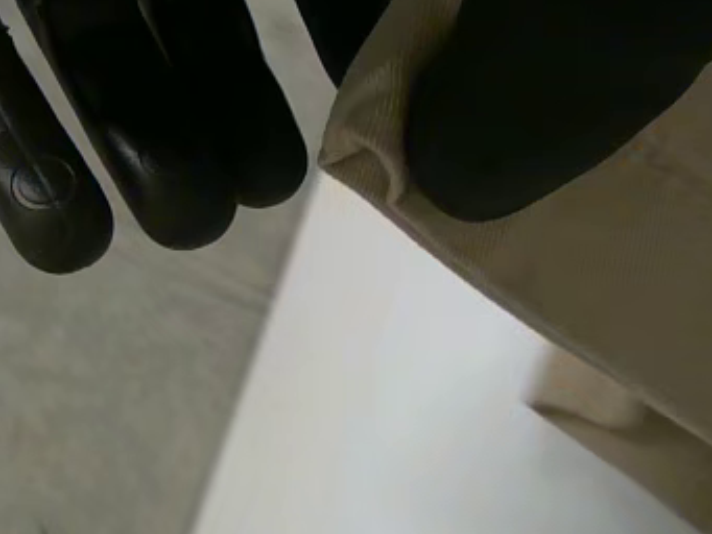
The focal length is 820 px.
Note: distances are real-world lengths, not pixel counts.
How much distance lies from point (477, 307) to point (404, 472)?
3.30 inches

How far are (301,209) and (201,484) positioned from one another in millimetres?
225

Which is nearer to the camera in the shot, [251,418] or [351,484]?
[351,484]

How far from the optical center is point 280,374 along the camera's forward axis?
0.561 m

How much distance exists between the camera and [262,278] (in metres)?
0.631

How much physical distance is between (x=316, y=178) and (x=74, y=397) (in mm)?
252

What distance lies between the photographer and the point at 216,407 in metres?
0.602

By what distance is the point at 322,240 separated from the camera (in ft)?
1.953

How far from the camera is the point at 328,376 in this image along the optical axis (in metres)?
0.494

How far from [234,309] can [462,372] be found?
0.911 ft

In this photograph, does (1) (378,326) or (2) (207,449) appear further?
(2) (207,449)

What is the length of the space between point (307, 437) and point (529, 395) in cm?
18.9

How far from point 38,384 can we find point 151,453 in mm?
94

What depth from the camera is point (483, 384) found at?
1.186ft

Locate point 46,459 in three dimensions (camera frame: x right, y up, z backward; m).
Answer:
(-0.210, -0.131, -0.540)

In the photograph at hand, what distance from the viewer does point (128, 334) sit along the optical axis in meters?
0.576

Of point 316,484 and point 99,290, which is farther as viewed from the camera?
point 99,290

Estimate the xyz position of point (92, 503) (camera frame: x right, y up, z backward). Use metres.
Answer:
(-0.182, -0.164, -0.552)

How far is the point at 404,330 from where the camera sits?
0.439 meters

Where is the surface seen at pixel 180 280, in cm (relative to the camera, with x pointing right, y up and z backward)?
(-13.0, -1.0, -59.9)

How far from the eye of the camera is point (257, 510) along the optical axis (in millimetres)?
506
